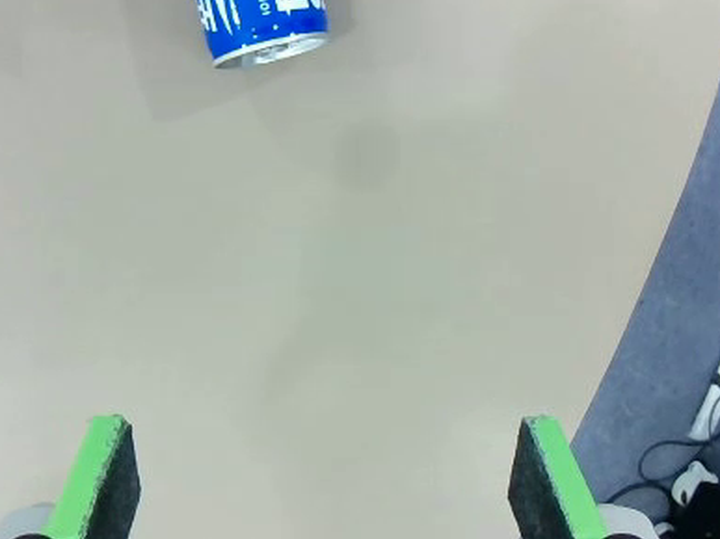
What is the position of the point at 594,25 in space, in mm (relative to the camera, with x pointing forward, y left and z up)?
(323, -123, 127)

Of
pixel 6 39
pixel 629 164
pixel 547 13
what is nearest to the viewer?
pixel 6 39

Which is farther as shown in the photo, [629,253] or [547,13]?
[629,253]

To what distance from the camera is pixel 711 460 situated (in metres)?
1.411

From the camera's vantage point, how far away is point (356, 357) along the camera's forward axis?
0.340 metres

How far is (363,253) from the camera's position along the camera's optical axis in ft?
1.082

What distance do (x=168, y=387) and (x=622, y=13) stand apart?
0.306 metres

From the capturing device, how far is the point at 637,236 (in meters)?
0.349

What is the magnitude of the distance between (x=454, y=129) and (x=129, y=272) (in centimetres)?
17.3

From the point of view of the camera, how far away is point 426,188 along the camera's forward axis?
32.8cm

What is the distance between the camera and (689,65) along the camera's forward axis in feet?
1.097

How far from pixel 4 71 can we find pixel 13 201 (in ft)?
0.211

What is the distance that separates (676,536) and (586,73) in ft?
4.479

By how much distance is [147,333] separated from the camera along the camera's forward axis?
1.059ft

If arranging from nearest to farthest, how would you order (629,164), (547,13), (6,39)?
(6,39) < (547,13) < (629,164)

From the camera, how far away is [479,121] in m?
0.325

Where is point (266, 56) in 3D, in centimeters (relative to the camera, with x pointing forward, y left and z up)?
(29.9, 4.2, 9.8)

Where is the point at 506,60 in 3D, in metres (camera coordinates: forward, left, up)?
(0.321, -0.073, 0.104)

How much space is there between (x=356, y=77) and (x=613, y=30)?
0.140m

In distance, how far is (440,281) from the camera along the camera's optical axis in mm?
338

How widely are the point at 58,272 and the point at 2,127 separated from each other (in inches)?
3.04

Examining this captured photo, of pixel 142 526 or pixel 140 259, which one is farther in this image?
pixel 142 526

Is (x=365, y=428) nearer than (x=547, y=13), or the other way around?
(x=547, y=13)
